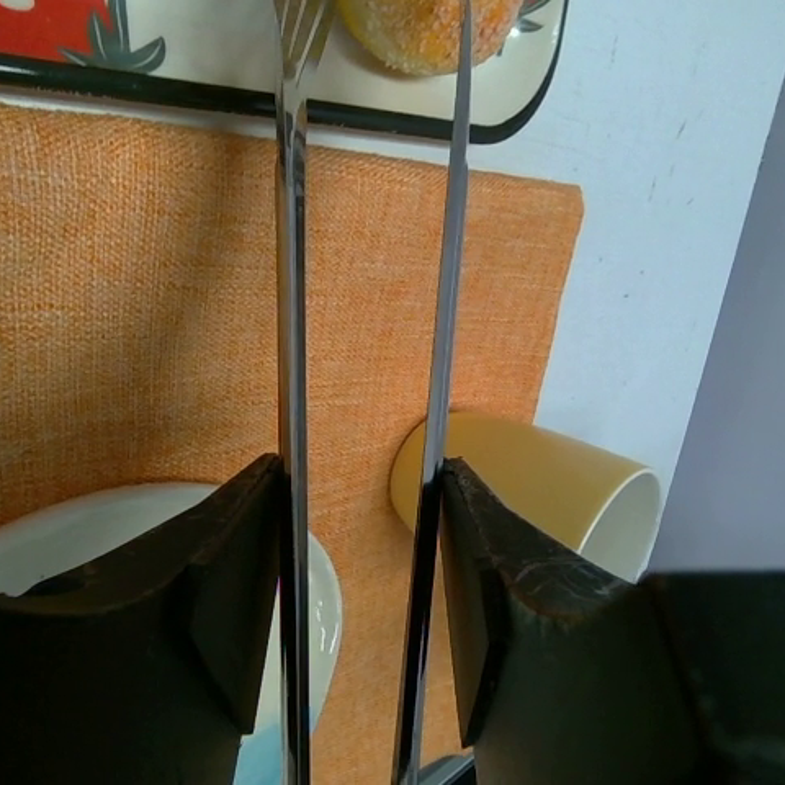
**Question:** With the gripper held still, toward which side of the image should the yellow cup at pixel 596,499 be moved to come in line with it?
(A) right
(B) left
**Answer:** B

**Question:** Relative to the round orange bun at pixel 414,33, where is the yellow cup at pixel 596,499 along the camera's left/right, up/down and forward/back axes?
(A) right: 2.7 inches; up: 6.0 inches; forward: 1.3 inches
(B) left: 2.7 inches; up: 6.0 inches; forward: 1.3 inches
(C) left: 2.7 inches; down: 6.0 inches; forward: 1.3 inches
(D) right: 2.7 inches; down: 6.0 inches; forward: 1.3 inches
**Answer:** D

